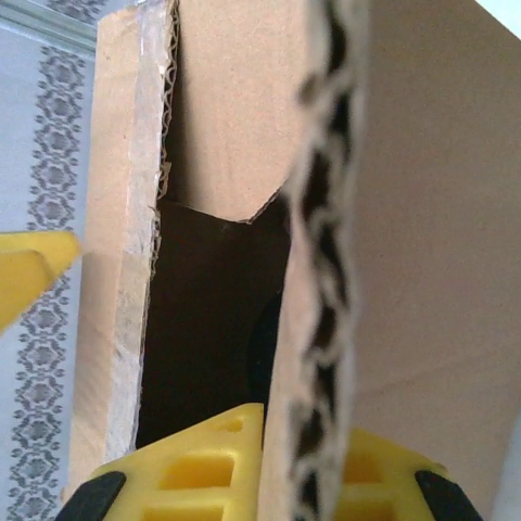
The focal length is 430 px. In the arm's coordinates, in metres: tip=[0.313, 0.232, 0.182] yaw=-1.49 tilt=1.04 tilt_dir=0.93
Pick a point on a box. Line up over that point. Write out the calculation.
Box: pixel (419, 143)
Spot straight below the gripper: (392, 403)
Error right in the image ≈ 0.022 m
Error up in the image ≈ 0.067 m
Image right, in the arm's axes = (cos(yaw), sin(yaw)) = (cos(-1.49), sin(-1.49)) = (0.081, -0.997)
Image up, in the arm's axes = (-sin(yaw), cos(yaw)) = (0.997, 0.081)
Move = error right · image right + error up · image up = 0.022 · (0.081, -0.997) + 0.067 · (0.997, 0.081) = (0.069, -0.017) m
New position = tip + move = (0.313, 0.232) + (0.069, -0.017) = (0.382, 0.215) m
Distance to move = √(0.069² + (-0.017)²) = 0.071 m
Already lined up (within 0.02 m)? 0.071 ≥ 0.02, so no
